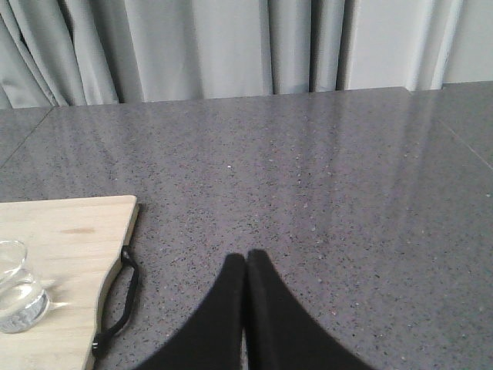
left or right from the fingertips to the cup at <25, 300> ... left
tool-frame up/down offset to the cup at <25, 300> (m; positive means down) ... 0.126
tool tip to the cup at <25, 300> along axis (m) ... 0.151
